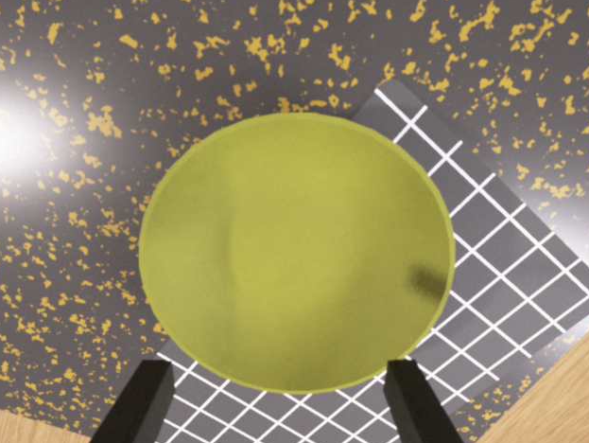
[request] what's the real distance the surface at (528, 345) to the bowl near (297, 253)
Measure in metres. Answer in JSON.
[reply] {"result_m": 0.193}
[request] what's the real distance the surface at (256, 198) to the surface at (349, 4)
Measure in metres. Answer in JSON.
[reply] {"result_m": 0.115}
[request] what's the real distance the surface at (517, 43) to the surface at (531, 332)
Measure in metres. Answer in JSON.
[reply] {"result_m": 0.198}
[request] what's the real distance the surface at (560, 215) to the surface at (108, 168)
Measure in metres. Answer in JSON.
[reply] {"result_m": 0.288}
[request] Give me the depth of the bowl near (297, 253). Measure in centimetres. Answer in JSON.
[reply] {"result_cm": 19.8}
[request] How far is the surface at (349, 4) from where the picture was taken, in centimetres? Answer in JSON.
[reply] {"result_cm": 15.3}
